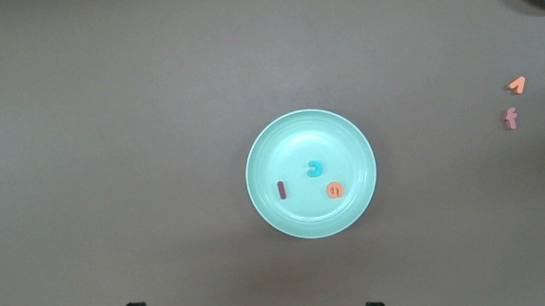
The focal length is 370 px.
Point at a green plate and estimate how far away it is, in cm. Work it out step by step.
Position in the image: (310, 166)
Endpoints: (246, 173), (376, 173)
Apparent size = 376 − 246 = 130 px
Physical size ≈ 19.6 cm
Depth = focal length × physical size / apparent size = 370 × 19.6 / 130 = 55.8 cm
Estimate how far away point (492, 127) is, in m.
0.577
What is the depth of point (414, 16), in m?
0.563
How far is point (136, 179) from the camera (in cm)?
58.5
